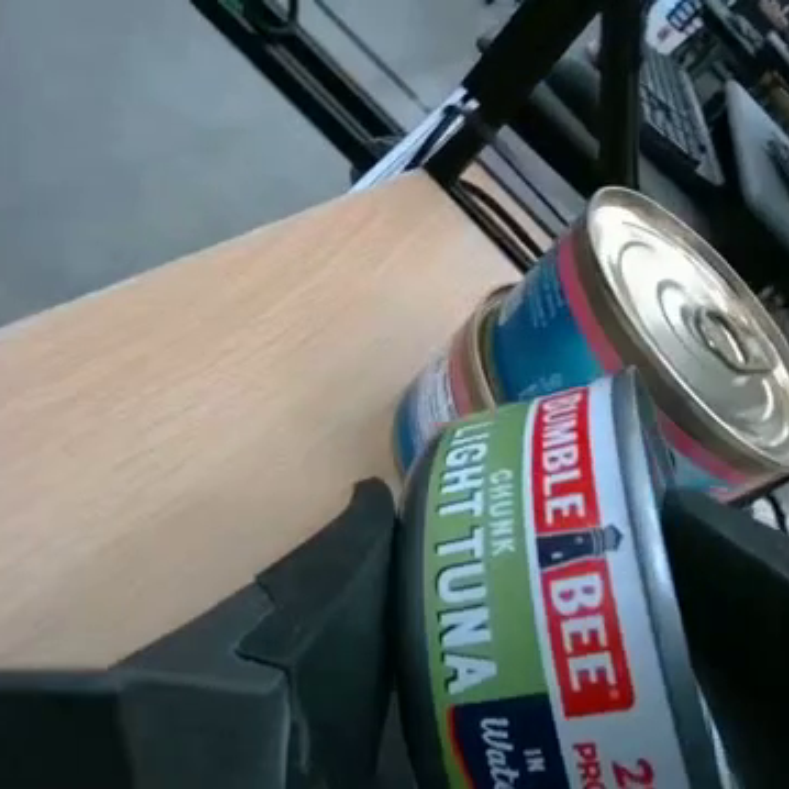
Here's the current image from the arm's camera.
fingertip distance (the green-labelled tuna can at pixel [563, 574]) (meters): 0.024
